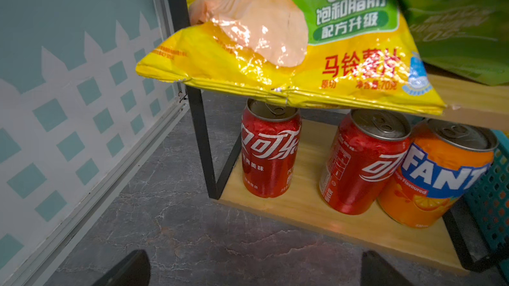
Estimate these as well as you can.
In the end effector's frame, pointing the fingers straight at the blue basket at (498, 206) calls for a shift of 27 centimetres right and 8 centimetres down.
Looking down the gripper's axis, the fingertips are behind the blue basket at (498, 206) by 11 centimetres.
